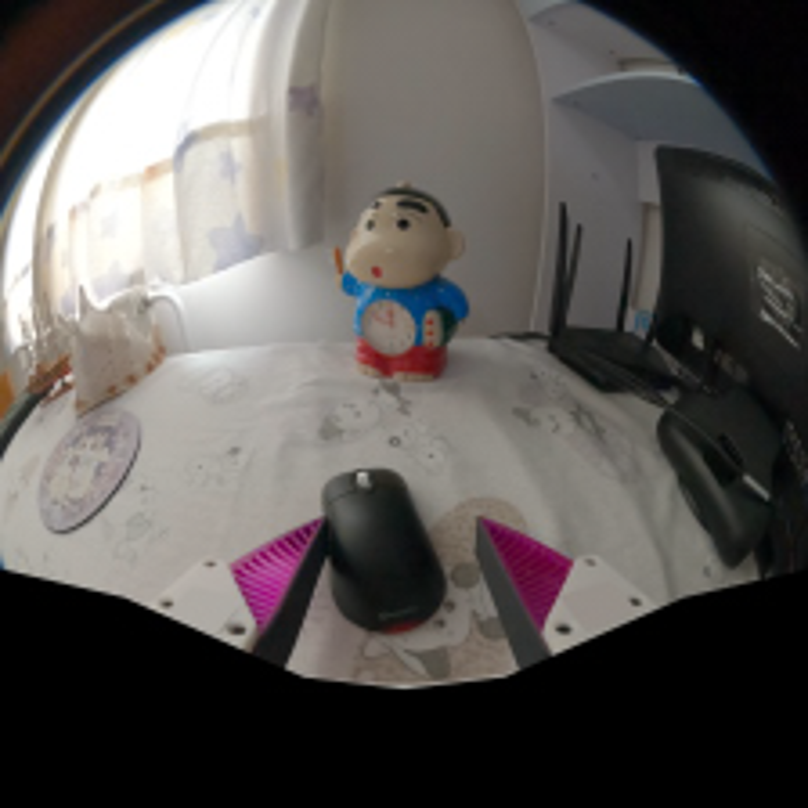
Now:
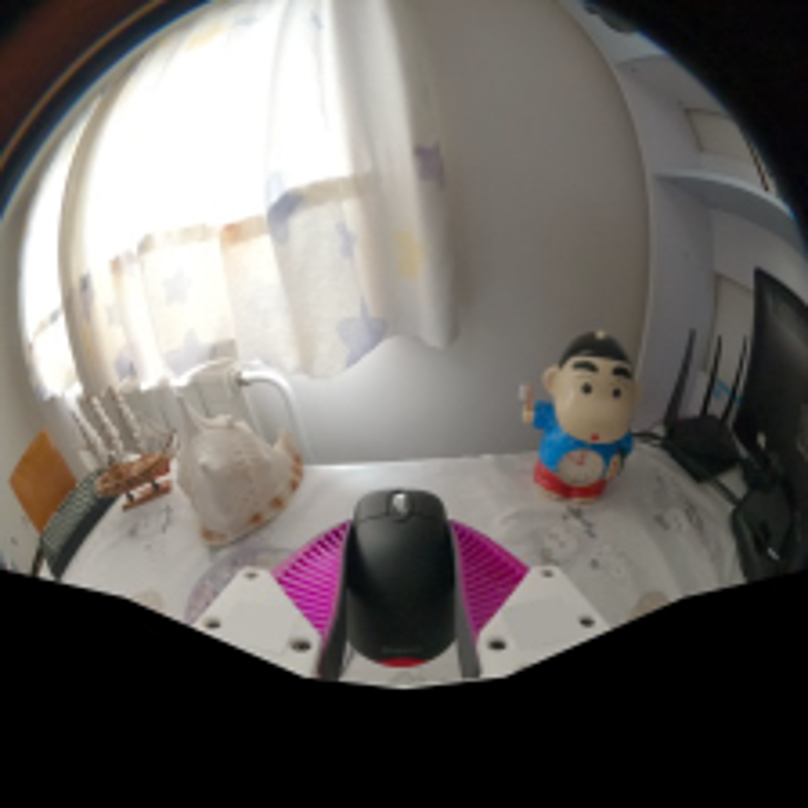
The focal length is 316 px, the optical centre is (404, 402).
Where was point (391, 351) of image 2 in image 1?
[268, 265]
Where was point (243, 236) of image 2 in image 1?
[157, 174]
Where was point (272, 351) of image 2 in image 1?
[165, 266]
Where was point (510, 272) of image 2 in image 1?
[382, 187]
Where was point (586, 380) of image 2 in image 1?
[370, 217]
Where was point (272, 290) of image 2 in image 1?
[170, 213]
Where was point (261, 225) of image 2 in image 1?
[170, 164]
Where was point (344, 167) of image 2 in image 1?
[242, 113]
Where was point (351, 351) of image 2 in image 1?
[220, 257]
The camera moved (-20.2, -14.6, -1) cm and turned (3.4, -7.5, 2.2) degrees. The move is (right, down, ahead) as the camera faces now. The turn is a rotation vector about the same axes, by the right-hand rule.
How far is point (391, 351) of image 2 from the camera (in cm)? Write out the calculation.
Same point in image 1: (268, 265)
Lens distortion: too large to triangulate
Estimated depth ≈ 67.1 cm
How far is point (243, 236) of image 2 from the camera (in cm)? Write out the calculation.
Same point in image 1: (157, 174)
Lens distortion: too large to triangulate
Estimated depth ≈ 44.8 cm
